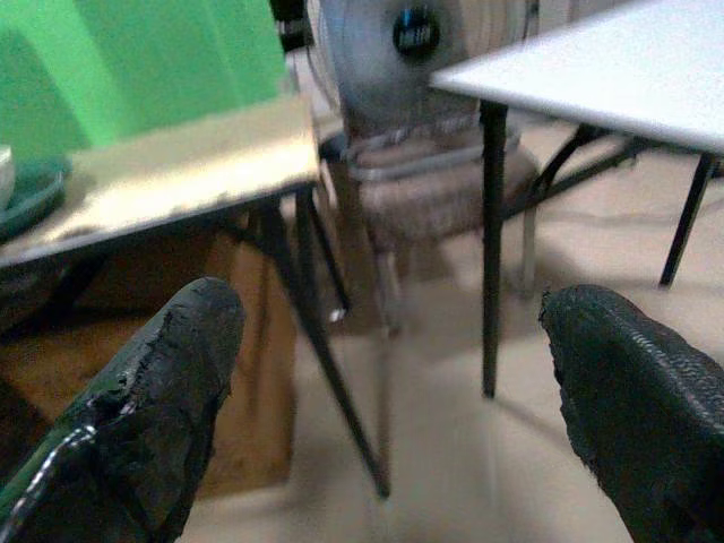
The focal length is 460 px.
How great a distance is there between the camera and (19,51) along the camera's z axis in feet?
2.108

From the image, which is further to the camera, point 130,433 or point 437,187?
point 437,187

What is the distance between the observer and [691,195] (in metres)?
0.938

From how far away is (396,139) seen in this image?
1.106 m

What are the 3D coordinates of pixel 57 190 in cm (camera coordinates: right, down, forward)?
(-33.6, -8.6, 50.7)

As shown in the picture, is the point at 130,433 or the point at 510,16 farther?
the point at 510,16

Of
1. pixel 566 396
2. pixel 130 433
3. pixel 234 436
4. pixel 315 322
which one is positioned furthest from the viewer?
pixel 234 436

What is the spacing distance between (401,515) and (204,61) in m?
0.820

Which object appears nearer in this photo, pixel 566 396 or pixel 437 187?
pixel 566 396

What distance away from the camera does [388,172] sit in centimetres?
100.9

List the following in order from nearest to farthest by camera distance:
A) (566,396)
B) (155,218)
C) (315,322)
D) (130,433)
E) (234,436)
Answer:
(130,433) < (566,396) < (155,218) < (315,322) < (234,436)

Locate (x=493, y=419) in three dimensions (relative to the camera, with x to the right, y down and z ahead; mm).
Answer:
(268, 301, 912)

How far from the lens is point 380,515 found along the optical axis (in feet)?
2.717

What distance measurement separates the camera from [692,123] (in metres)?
0.385

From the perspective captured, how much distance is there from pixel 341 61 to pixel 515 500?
0.902m

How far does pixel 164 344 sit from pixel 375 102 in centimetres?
99.8

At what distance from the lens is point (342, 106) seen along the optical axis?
39.99 inches

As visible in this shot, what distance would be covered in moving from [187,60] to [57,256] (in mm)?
370

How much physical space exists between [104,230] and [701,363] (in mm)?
477

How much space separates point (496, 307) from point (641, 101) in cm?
45.5

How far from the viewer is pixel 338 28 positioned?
35.62 inches

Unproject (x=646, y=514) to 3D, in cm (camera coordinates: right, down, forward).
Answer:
(4.4, 3.7, 7.0)

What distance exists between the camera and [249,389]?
2.788ft
